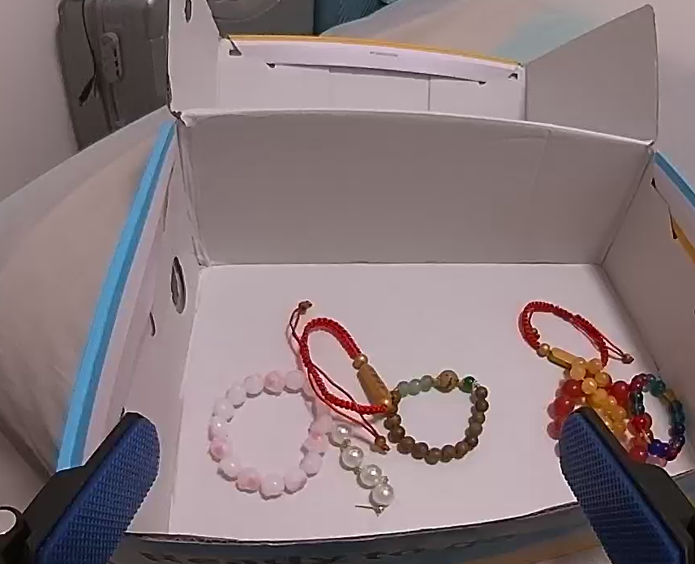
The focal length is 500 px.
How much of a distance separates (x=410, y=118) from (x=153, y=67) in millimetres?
515

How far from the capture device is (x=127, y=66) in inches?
25.72

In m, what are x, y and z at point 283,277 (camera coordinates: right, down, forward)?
(-0.045, -0.003, 0.350)

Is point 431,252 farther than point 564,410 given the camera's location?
Yes

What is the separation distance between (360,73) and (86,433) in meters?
0.456

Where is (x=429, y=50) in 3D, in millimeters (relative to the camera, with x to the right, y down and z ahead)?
(89, -254, 502)

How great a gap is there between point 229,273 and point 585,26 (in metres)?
1.125

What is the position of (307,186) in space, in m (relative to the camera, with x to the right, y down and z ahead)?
(-0.026, -0.061, 0.317)

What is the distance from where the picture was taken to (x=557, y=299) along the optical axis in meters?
0.354

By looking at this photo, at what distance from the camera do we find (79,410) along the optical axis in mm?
141

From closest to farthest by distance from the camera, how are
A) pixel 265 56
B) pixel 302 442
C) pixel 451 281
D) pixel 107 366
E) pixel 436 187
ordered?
pixel 107 366 < pixel 302 442 < pixel 436 187 < pixel 451 281 < pixel 265 56

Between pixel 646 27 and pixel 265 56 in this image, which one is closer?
pixel 646 27

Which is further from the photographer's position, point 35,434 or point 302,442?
point 35,434

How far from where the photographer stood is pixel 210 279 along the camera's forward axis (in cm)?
34.5

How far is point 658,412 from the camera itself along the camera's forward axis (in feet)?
0.921

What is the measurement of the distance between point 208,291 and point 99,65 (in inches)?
22.62

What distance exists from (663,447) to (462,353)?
148 mm

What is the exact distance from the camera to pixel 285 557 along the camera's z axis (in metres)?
0.137

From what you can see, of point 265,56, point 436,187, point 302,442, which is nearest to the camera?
point 302,442

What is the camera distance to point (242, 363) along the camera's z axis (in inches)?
11.66

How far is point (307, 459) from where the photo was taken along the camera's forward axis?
0.251 m

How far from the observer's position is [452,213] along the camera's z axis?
342 mm

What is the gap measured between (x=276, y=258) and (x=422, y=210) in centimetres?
10.8
